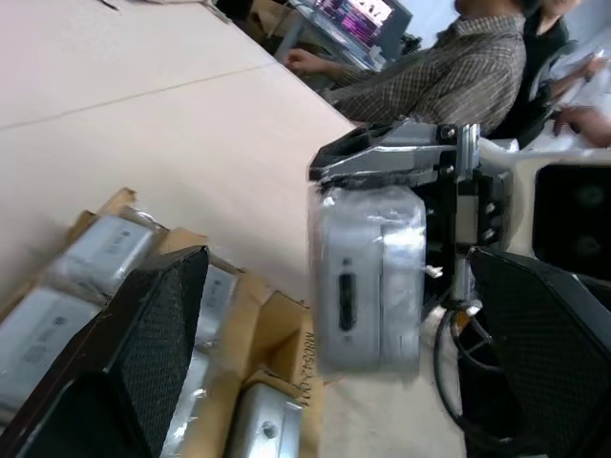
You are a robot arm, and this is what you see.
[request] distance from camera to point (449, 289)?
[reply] 6 in
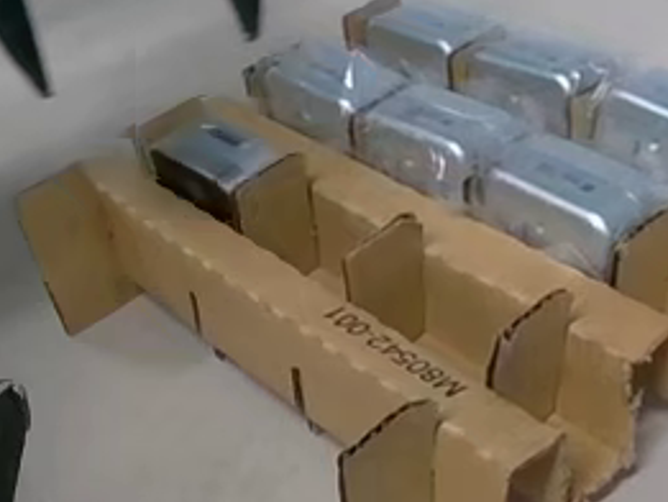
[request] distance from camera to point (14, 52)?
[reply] 12 in
